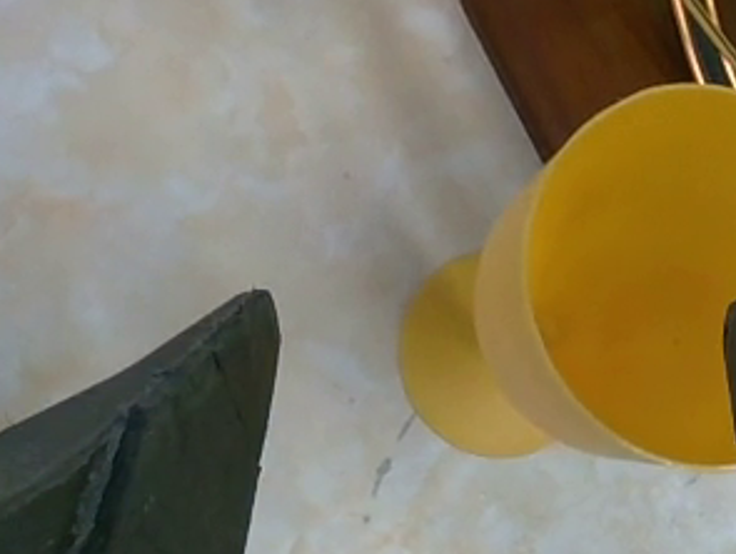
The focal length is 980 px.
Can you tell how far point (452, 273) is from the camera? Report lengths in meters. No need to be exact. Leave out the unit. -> 0.36
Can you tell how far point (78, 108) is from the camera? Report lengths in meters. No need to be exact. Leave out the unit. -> 0.35
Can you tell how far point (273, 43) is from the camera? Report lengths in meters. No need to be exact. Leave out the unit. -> 0.37
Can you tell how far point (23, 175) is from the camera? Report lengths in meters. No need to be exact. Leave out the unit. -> 0.35
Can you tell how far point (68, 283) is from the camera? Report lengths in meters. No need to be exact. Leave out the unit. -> 0.34
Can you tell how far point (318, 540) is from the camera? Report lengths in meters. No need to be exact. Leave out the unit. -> 0.34
